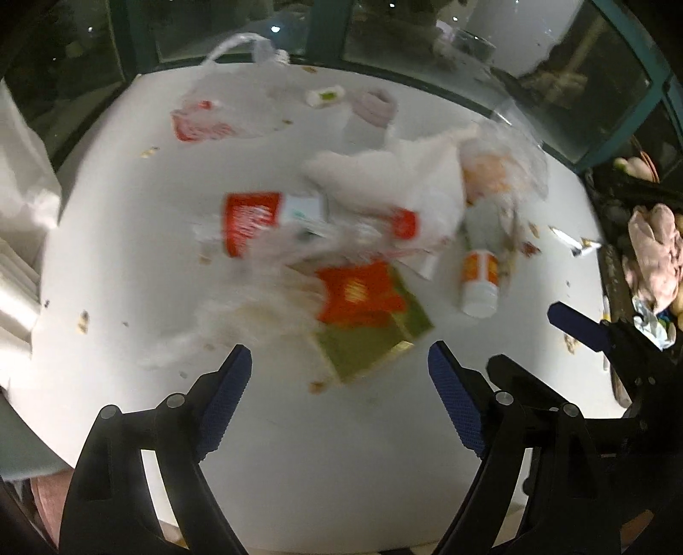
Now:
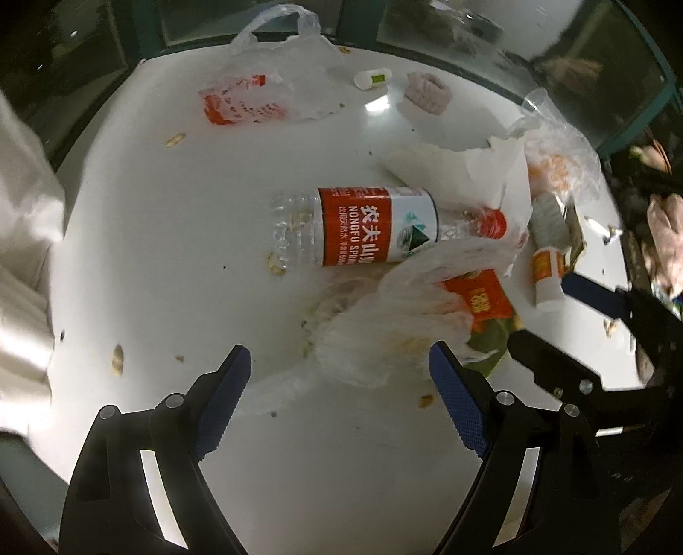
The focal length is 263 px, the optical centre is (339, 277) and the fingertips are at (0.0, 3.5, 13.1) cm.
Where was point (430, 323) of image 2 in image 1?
[290, 304]
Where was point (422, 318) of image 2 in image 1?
[285, 297]
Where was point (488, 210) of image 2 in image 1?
[397, 210]
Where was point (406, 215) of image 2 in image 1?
[295, 213]
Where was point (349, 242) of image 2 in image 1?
[244, 236]
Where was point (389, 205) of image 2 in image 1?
[282, 205]
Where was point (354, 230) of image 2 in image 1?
[247, 226]
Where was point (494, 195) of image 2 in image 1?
[410, 197]
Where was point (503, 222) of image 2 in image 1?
[412, 222]
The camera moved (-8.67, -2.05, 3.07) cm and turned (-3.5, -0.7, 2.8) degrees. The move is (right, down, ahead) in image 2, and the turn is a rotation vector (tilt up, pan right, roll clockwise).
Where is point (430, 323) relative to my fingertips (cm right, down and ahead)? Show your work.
Match in image 1: (290, 304)
Lens distortion: small
Corrected for the turn = (290, 304) rotated by (3.5, 0.7, -2.8) degrees = (295, 290)
Disparity in x = 295 - 430 = -135 px
Pixels from centre = 295 - 339 = -44 px
Depth = (focal length * move right - pixels from centre * move ahead) / disparity = (263 * (-8.67) - (-44) * 3.07) / (-135) = (-2280.21 - (-135.08)) / (-135) = -2145.13 / (-135) = 15.9 cm
Right of the camera: about 5.8 cm
Down from the camera: about 2.9 cm
Offset = (right, down, depth) - fingertips = (5.8, 2.9, 15.9) - (0.0, 3.5, 13.1) = (5.8, -0.6, 2.8) cm
Between the fingers? no
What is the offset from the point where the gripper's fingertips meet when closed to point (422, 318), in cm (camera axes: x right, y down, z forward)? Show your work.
Match in image 1: (285, 297)
Lens distortion: small
Corrected for the turn = (285, 297) rotated by (3.5, 0.7, -2.8) degrees = (289, 283)
Disparity in x = 289 - 422 = -133 px
Pixels from centre = 289 - 339 = -50 px
Depth = (focal length * move right - pixels from centre * move ahead) / disparity = (263 * (-8.67) - (-50) * 3.07) / (-133) = (-2280.21 - (-153.5)) / (-133) = -2126.71 / (-133) = 16.0 cm
Right of the camera: about 5.3 cm
Down from the camera: about 2.6 cm
Offset = (right, down, depth) - fingertips = (5.3, 2.6, 16.0) - (0.0, 3.5, 13.1) = (5.3, -0.9, 2.9) cm
Between the fingers? no
